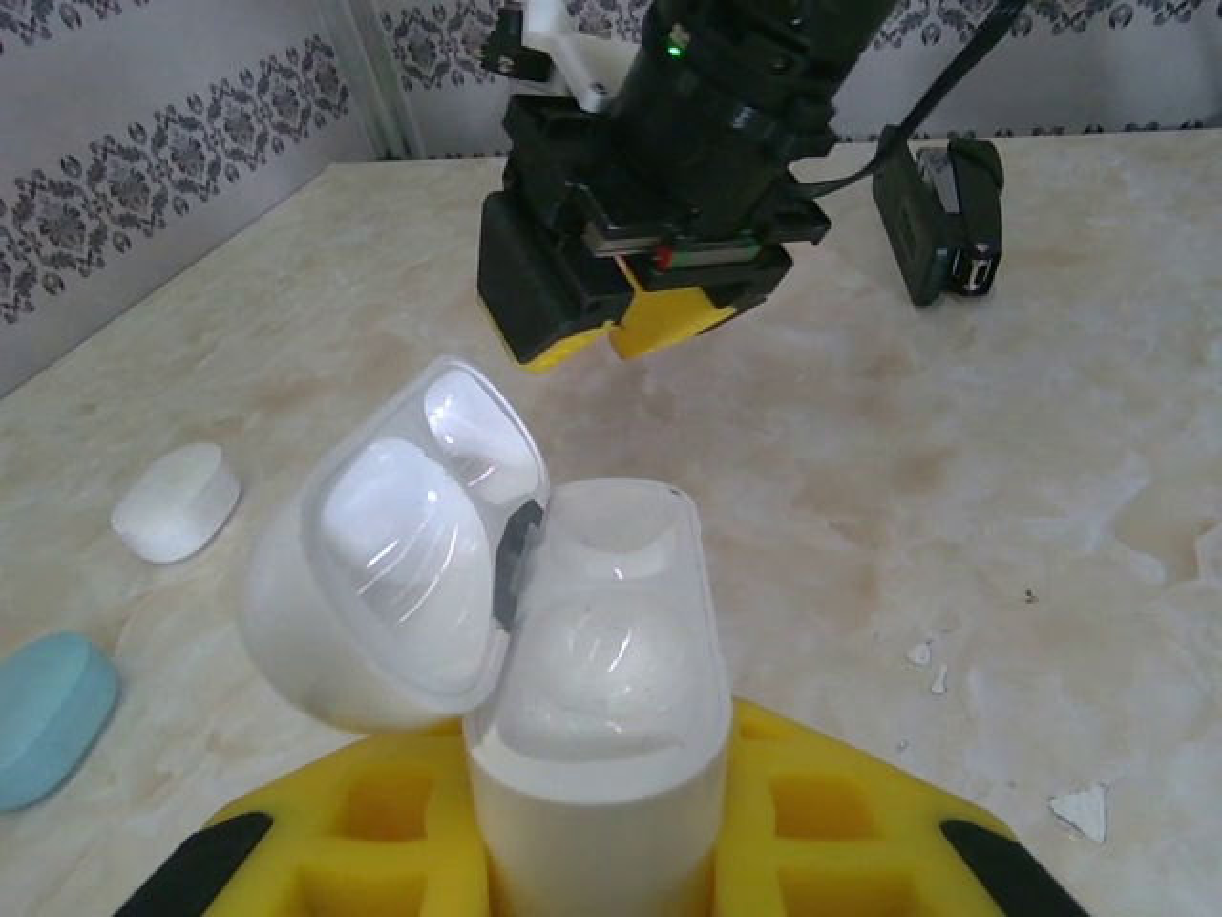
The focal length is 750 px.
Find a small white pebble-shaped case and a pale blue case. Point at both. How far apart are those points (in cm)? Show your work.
Small white pebble-shaped case: pixel (184, 497), depth ≈ 32.7 cm
Pale blue case: pixel (58, 682), depth ≈ 26.0 cm
Gap across the image ≈ 6.2 cm
Depth gap = 32.7 - 26.0 = 6.7 cm
Distance = √(gap across the image² + depth gap²) = √(6.2² + 6.7²) = 9.1 cm
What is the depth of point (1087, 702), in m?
0.213
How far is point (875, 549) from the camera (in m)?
0.268
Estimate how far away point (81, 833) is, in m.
0.243
